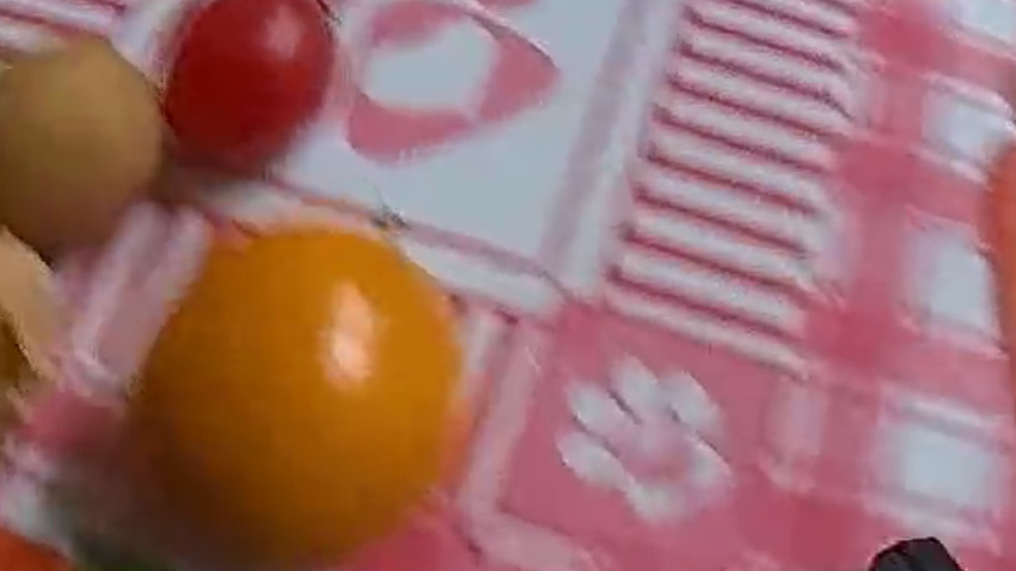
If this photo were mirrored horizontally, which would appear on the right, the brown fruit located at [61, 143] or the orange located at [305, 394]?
the brown fruit

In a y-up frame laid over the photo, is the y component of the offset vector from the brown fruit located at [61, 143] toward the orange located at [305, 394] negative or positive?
negative

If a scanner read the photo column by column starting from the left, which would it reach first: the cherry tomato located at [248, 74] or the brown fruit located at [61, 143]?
the brown fruit

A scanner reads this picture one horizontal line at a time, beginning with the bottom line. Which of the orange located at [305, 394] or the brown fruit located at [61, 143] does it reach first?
the orange

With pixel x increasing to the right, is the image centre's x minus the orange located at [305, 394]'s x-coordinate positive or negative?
positive

